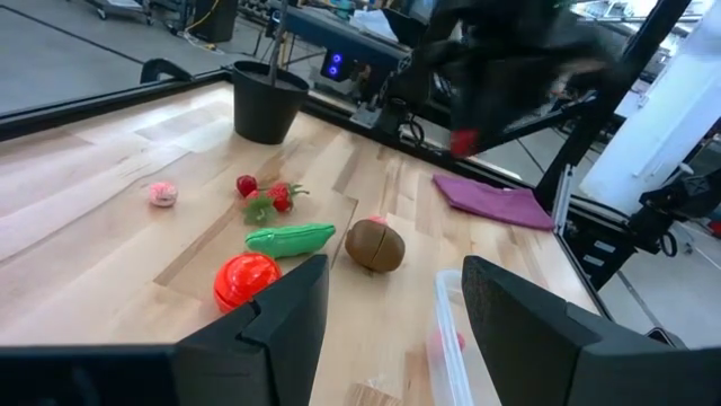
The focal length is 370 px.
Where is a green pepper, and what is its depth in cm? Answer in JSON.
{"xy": [294, 240], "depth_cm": 36.7}
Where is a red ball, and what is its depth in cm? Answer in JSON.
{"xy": [249, 272], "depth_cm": 28.5}
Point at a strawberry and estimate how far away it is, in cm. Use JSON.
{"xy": [246, 184], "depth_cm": 43.3}
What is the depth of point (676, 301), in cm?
246.5
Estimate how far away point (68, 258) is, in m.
0.283
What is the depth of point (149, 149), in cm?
44.7
